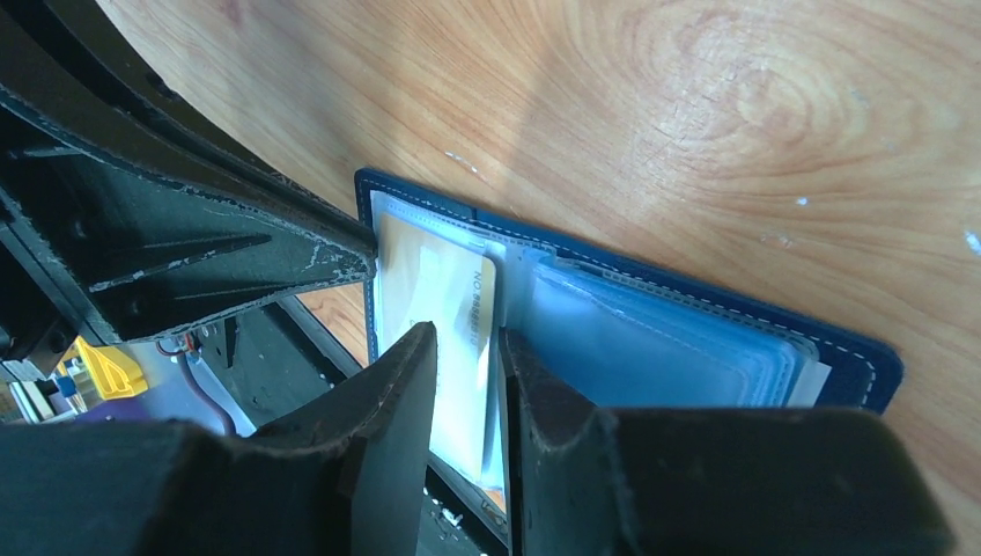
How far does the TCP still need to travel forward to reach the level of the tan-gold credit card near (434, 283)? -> 1.9 cm
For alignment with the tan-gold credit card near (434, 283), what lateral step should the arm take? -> 1.1 cm to the left
